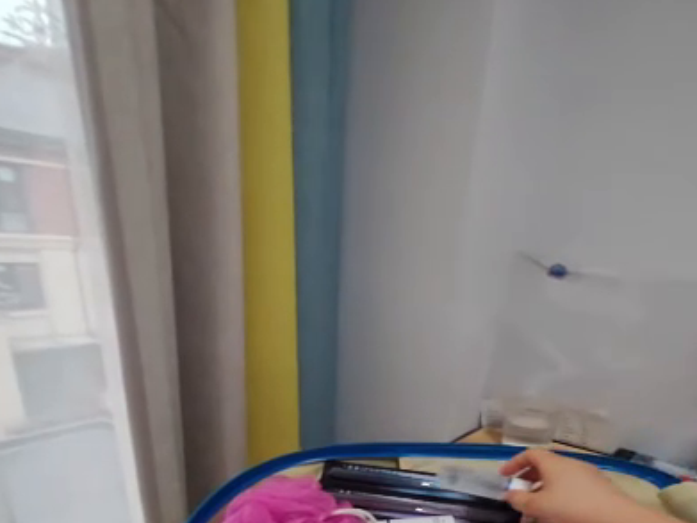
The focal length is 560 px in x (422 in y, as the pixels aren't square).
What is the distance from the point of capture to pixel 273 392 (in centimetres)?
75.9

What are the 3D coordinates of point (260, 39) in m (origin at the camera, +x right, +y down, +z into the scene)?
(-0.078, -0.277, 0.693)

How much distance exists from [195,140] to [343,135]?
22.9 cm

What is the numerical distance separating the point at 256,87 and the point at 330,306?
344 millimetres

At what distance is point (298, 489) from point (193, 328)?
0.320m

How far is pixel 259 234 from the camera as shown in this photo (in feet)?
2.365

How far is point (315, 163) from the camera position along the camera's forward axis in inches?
30.91

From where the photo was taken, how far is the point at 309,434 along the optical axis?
2.723 ft

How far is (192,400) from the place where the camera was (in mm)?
703

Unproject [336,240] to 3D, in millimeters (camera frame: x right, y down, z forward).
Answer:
(-14, -34, 857)

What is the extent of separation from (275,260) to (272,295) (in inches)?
2.17

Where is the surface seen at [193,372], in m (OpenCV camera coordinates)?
(-0.187, 0.178, 0.698)

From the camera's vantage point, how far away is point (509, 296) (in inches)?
34.90

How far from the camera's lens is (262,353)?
0.741m

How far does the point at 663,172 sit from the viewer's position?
42.37 inches

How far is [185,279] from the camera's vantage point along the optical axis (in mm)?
680
